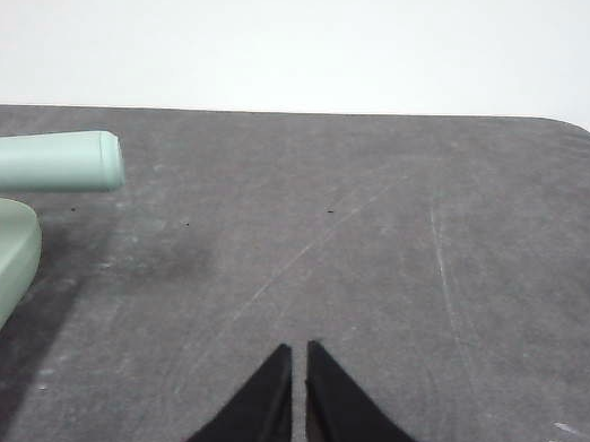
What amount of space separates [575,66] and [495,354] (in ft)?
1.762

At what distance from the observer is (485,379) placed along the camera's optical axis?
29.2 centimetres

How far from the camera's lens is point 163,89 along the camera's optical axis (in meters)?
0.689

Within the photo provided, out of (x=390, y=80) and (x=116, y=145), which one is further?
(x=390, y=80)

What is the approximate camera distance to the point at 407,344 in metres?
0.315

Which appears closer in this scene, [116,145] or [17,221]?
[116,145]

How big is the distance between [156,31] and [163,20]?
0.016 metres

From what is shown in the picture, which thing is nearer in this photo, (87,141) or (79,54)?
(87,141)

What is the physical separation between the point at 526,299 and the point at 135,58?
0.549 metres

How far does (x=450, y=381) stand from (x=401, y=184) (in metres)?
0.265

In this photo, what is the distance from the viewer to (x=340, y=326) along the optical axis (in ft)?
1.073

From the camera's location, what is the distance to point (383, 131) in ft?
2.159

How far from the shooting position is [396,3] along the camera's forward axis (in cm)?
64.4

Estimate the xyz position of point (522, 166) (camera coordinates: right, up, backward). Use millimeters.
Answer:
(255, 61, -574)

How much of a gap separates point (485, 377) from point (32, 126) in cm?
57.5

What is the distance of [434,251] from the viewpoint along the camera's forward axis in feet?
1.346

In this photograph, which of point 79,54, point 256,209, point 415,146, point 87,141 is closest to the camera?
point 87,141

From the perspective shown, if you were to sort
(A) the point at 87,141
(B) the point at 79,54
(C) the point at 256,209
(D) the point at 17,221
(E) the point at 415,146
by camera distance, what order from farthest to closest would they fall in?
(B) the point at 79,54, (E) the point at 415,146, (C) the point at 256,209, (D) the point at 17,221, (A) the point at 87,141

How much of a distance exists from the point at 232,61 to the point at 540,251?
1.467ft

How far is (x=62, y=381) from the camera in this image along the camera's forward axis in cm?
27.7

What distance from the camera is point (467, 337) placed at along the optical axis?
1.057ft

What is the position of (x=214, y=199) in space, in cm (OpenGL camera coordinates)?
(-7.5, 2.0, -47.5)

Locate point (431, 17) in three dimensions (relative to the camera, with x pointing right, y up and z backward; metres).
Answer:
(0.171, 0.256, -0.653)
